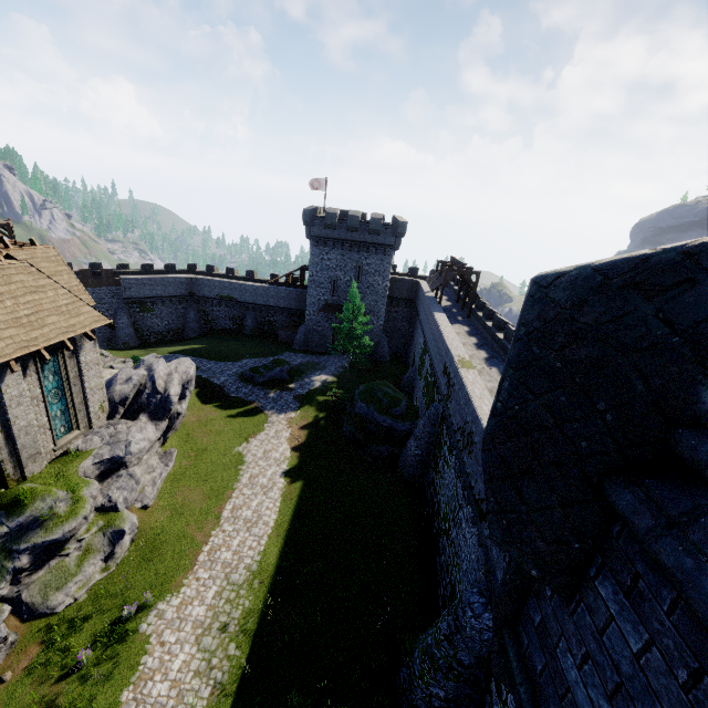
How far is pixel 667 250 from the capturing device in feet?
4.98

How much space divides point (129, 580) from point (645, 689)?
2083 centimetres

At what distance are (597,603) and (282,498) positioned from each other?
73.8ft

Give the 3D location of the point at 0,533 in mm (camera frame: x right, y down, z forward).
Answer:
(-13986, 7113, 14008)

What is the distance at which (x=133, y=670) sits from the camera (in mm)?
13305

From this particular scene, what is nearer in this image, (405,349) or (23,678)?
(23,678)

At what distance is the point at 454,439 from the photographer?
17.3 m

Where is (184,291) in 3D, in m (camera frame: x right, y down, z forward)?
(-23.05, -8.49, 48.06)

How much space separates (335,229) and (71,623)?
37.2 metres

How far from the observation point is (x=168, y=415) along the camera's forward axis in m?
22.7

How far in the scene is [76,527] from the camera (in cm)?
1530

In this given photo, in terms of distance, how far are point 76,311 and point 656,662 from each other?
73.2 ft

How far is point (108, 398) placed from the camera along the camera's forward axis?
20.8 metres

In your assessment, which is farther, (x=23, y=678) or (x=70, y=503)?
(x=70, y=503)

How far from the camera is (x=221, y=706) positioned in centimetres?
1270

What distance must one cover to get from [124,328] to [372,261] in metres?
32.1

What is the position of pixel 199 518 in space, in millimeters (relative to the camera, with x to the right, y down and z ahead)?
(-8651, 9209, 19844)

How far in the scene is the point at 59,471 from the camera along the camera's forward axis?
55.1 feet

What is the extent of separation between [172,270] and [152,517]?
40044mm

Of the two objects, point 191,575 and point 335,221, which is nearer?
point 191,575

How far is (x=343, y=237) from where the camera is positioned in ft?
134

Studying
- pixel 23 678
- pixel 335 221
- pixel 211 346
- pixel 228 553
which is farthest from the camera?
pixel 211 346

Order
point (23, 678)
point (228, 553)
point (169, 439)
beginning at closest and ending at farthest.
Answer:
point (23, 678) < point (228, 553) < point (169, 439)
